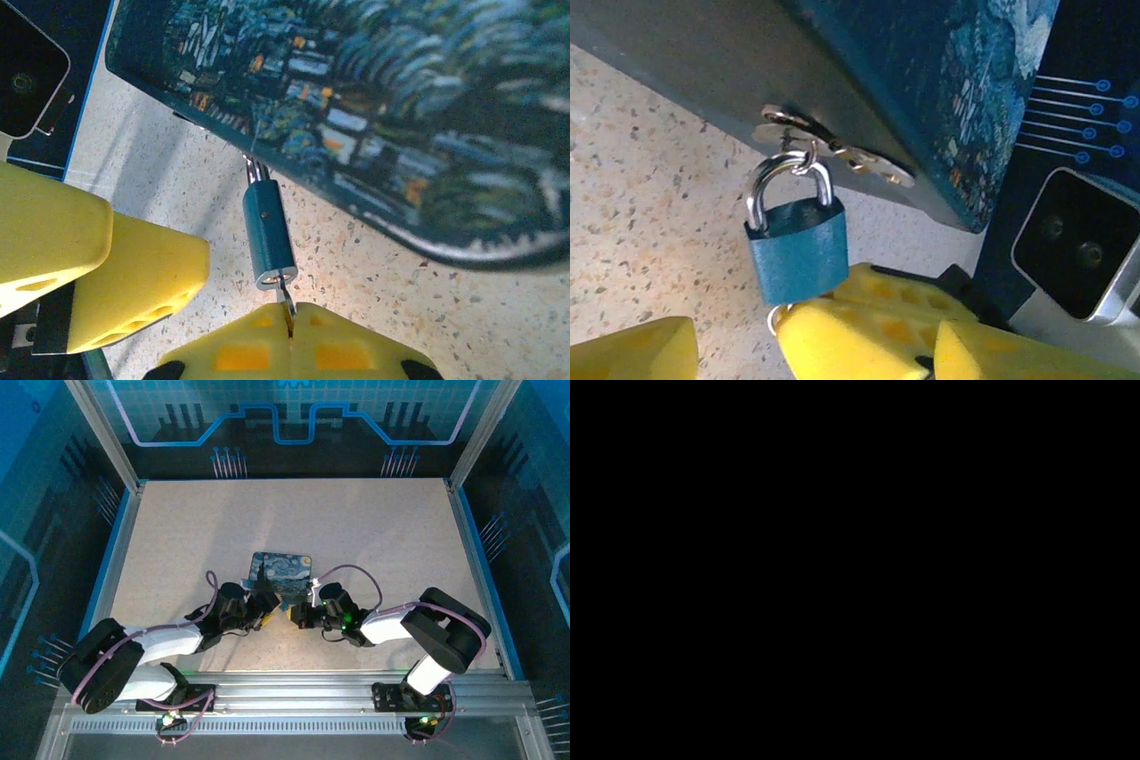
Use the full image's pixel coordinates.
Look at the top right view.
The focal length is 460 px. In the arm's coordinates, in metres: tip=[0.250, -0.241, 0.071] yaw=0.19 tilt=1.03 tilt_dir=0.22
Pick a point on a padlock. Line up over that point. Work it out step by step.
Padlock: pixel (798, 248)
Spot straight below the gripper: (620, 249)
Offset right in the image ≈ 0.017 m
Offset up in the image ≈ 0.008 m
Image right, in the arm's axes = (cos(yaw), sin(yaw)) = (cos(0.19), sin(0.19)) = (0.982, 0.189)
Image up, in the arm's axes = (-sin(yaw), cos(yaw)) = (-0.189, 0.982)
Move = offset right · image right + offset up · image up = 0.017 · (0.982, 0.189) + 0.008 · (-0.189, 0.982) = (0.015, 0.011) m
Target = tip + move = (0.250, -0.241) + (0.015, 0.011) = (0.265, -0.230) m
Length of the move = √(0.015² + 0.011²) = 0.019 m
Already lined up (within 0.02 m)? 0.019 < 0.02, so yes
